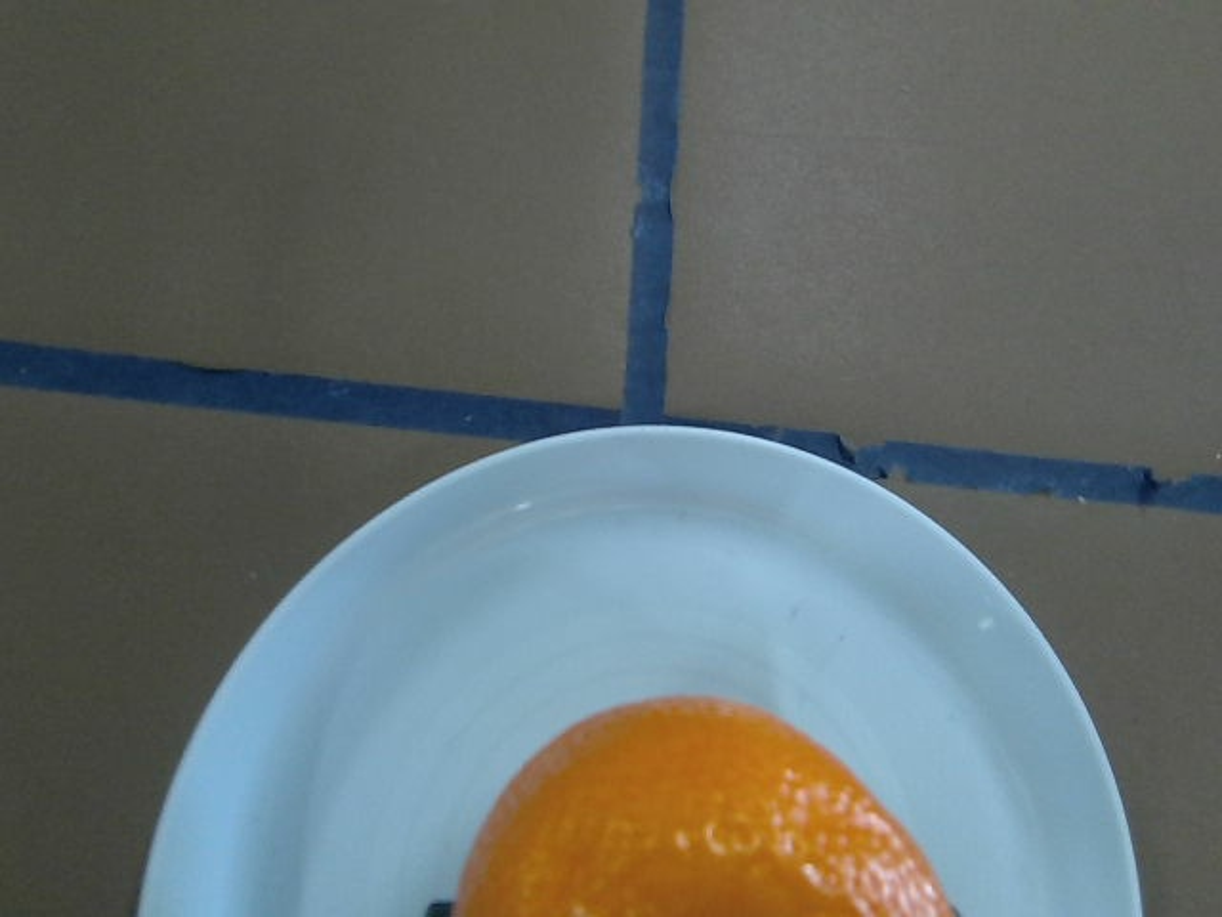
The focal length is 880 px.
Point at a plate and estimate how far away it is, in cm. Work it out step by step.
Position in the image: (631, 556)
Endpoints: (230, 671), (1064, 671)
Apparent size = 1064 - 230 = 834 px
Real size ~ 16.7 cm
Depth = focal length * real size / apparent size = 880 * 16.7 / 834 = 17.6 cm
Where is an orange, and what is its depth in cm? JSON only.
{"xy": [703, 818], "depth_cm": 14.1}
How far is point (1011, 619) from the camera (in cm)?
18.7
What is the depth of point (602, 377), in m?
0.205
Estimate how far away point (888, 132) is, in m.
0.230
